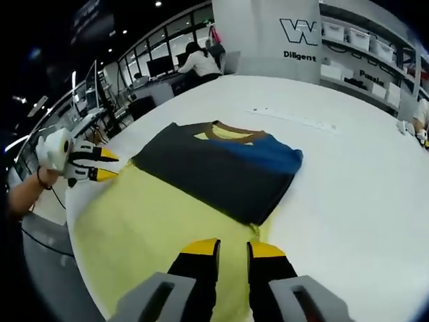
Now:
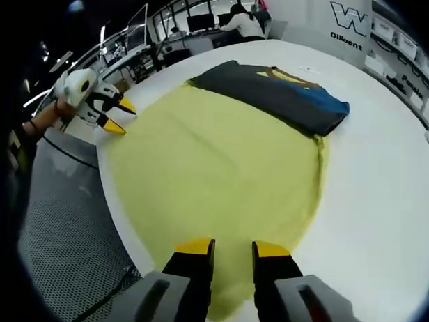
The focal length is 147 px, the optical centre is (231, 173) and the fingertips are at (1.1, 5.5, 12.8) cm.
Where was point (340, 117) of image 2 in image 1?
[289, 178]
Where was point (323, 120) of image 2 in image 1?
[265, 192]
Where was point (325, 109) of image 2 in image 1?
[269, 172]
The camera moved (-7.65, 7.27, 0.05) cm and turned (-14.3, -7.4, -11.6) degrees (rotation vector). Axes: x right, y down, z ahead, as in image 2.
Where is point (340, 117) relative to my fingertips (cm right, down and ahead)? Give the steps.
In image 1: (289, 178)
Lens distortion: too large to triangulate
Depth ≈ 18.1 cm
Right of the camera ≈ 18.3 cm
Down from the camera ≈ -9.4 cm
Offset = (right, down, depth) - fingertips = (18.3, -9.4, 18.1) - (1.1, 5.5, 12.8) = (17.2, -14.9, 5.3) cm
Between the fingers? no
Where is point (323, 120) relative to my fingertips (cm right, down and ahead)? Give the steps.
In image 1: (265, 192)
Lens distortion: too large to triangulate
Depth ≈ 18.2 cm
Right of the camera ≈ 14.1 cm
Down from the camera ≈ -8.2 cm
Offset = (right, down, depth) - fingertips = (14.1, -8.2, 18.2) - (1.1, 5.5, 12.8) = (13.0, -13.7, 5.4) cm
Between the fingers? no
